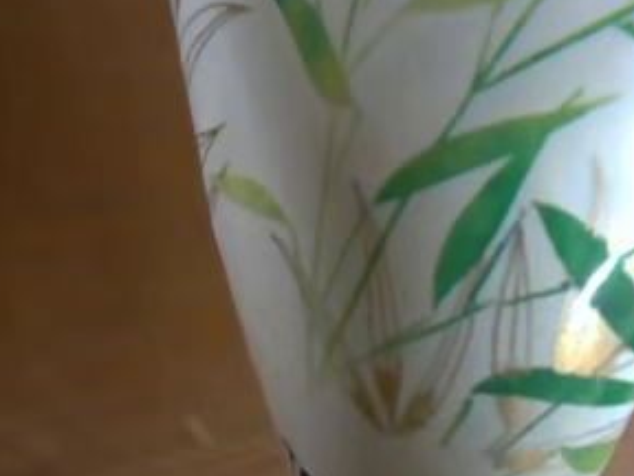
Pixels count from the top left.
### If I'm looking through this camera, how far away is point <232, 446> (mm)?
About 363 mm

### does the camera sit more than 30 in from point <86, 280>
No

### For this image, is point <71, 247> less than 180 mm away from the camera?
No

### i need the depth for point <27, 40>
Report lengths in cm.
About 37.6 cm

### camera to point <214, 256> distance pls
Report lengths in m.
About 0.365 m

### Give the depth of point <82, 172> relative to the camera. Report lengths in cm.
About 37.3 cm

